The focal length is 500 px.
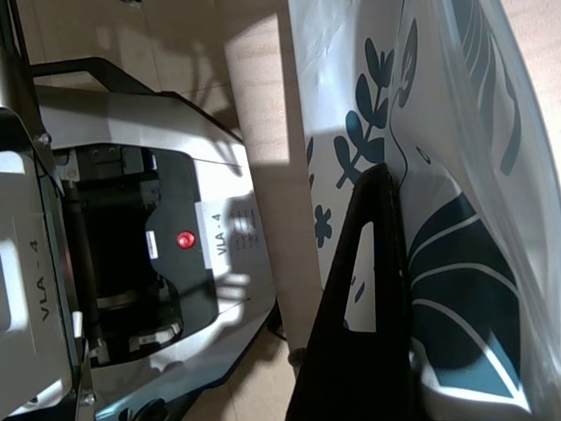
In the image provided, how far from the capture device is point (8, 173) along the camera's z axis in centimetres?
38.7

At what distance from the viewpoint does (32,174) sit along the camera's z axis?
1.384ft

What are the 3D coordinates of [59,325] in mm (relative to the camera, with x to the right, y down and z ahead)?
(-170, 89, 421)

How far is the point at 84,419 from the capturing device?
1.422 feet

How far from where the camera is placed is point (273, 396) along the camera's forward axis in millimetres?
1011

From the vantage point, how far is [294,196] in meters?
0.28

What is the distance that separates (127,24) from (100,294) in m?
0.54

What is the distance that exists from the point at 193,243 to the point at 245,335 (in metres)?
0.16

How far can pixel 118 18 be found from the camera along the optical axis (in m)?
1.04

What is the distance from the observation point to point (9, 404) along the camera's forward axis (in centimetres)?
33.5

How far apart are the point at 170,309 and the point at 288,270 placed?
621mm

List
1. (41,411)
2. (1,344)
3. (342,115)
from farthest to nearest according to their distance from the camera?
(41,411)
(1,344)
(342,115)

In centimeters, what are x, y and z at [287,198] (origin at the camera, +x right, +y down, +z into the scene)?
(0.5, -0.7, 27.6)

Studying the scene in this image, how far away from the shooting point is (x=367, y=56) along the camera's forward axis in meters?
0.12

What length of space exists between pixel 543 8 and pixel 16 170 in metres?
0.39

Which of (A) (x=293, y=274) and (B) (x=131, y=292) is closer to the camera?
(A) (x=293, y=274)

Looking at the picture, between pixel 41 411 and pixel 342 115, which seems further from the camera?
pixel 41 411

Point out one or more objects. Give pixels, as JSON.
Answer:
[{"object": "bag", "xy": [459, 151]}]
